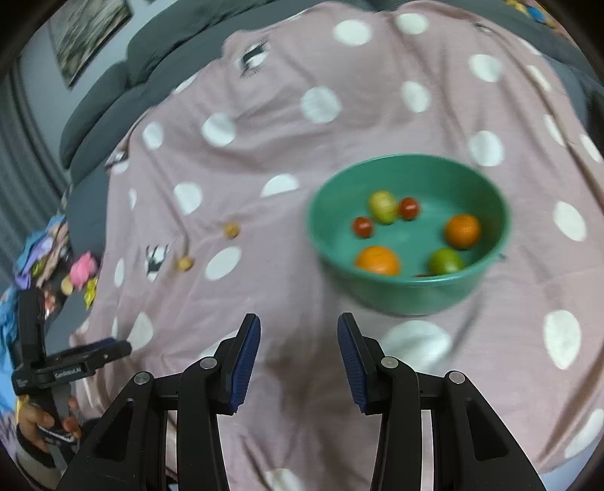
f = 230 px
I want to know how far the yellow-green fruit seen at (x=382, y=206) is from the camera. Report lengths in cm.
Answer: 27.5 centimeters or so.
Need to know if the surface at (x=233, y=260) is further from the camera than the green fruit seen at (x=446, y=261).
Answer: yes
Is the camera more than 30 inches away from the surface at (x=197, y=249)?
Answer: no
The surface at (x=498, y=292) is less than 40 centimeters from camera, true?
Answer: yes
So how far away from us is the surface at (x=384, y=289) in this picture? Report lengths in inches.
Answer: About 6.0 inches.
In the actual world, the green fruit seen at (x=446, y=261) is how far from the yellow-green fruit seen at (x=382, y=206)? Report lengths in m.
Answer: That's roughly 0.116 meters.
